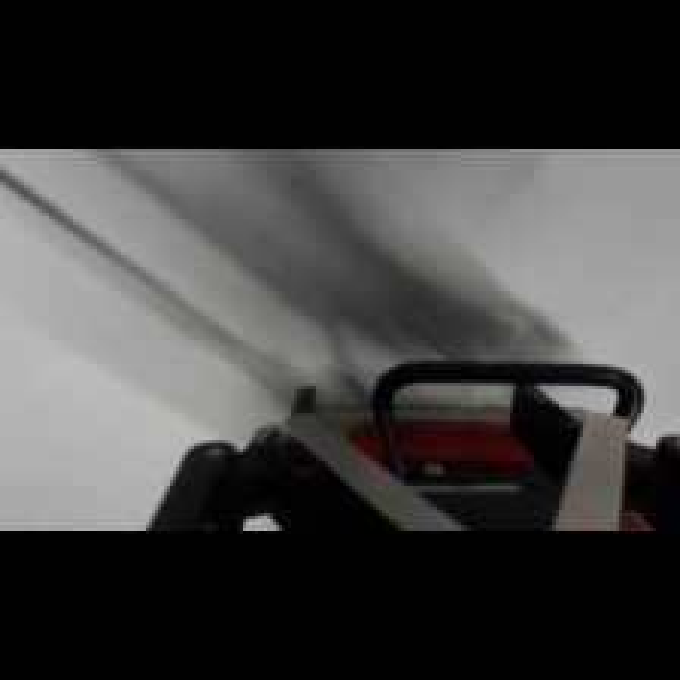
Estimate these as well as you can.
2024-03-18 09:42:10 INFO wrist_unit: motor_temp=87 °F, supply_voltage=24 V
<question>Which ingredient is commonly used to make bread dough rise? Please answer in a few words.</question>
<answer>Yeast</answer>
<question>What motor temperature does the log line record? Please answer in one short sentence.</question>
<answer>The recorded motor temperature is 87 °F.</answer>
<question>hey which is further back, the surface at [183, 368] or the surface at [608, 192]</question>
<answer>It's the surface at [183, 368].</answer>
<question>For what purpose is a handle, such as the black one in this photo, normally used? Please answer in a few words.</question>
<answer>Holding, lifting or pulling something</answer>
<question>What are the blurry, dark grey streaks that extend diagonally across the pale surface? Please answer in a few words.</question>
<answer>They appear to be shadows</answer>
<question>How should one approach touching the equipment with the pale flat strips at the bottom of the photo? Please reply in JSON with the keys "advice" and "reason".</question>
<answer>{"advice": "Ensure that it is not moving before touching it, and keep fingers clear of the joints.", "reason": "Moving parts could pinch the fingers."}</answer>
